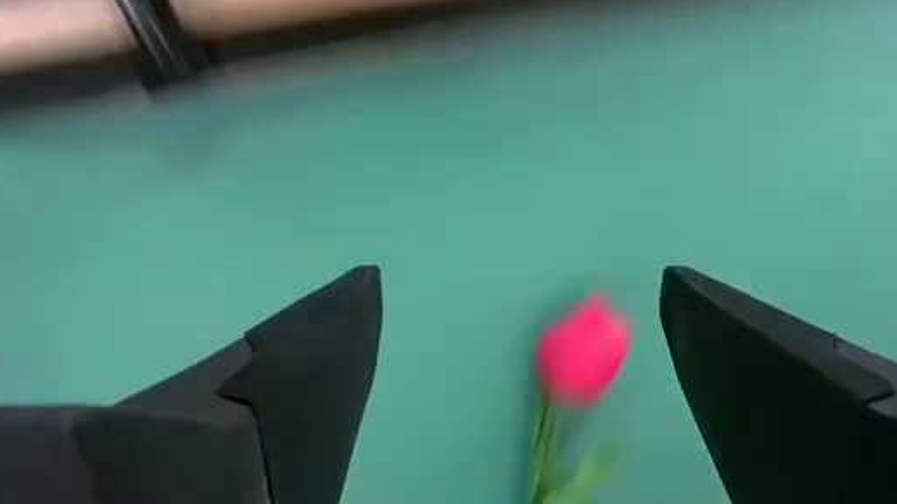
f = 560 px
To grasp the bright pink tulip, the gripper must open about 1.9 inches.
